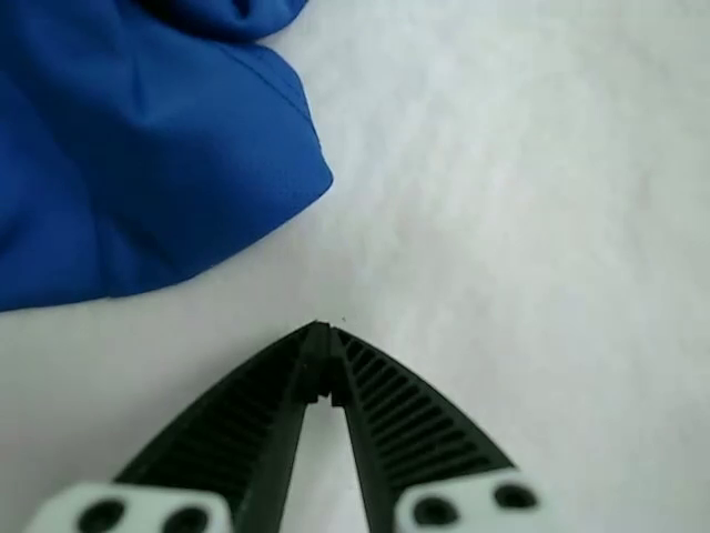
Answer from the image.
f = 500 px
**Find the depth of the blue shirt at (133, 146). Report lengths in metres.**
0.110 m

**Is the gap between the camera and the spot at (43, 492) smaller than 0.2 m?**
Yes

**Is the spot at (261, 33) less than 0.33 m from the camera?**
Yes

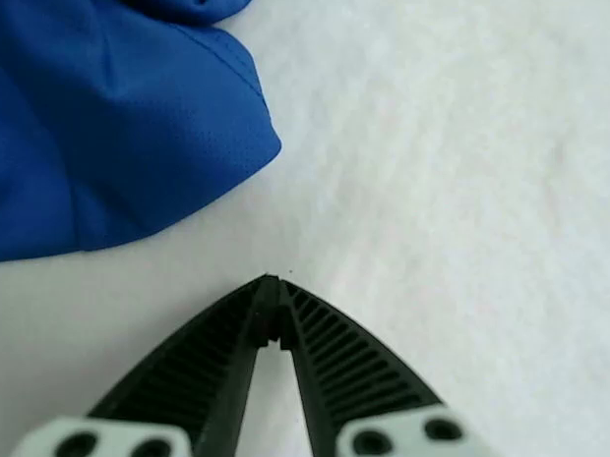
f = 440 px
**Find the depth of the blue shirt at (104, 118). Report lengths in metres.**
0.114 m

**Is the gap between the camera and the spot at (161, 213) smaller than 0.061 m?**
No

**Is the spot at (152, 220) less than 0.3 m from the camera?**
Yes

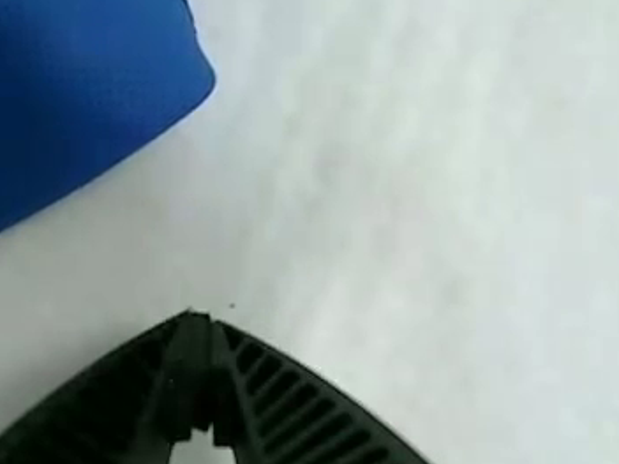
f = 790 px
**Find the depth of the spot at (595, 147). Report lengths in metres.**
0.136 m

**Is the gap between the camera and the spot at (531, 97) smaller than 0.1 m?**
No

**Is the spot at (350, 210) less than 0.2 m from the camera?**
Yes

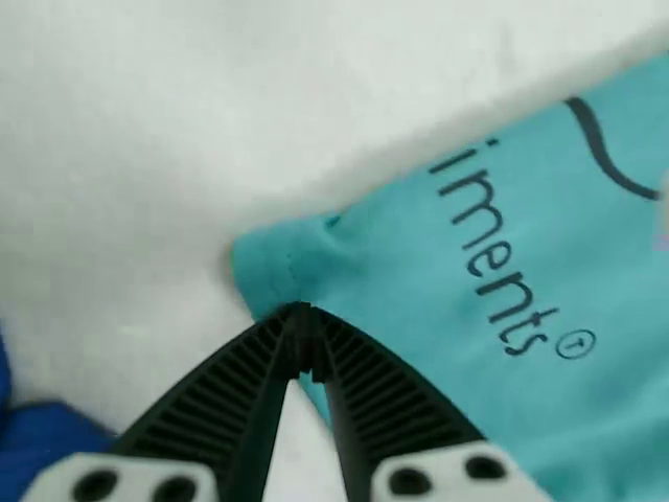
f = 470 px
**Find the depth of the teal shirt at (502, 261). Report lengths in metres.**
0.138 m

**Is the gap between the camera and the spot at (112, 277) smaller than 0.2 m?**
Yes

**Is the spot at (567, 404) less than 0.08 m from the camera?**
No

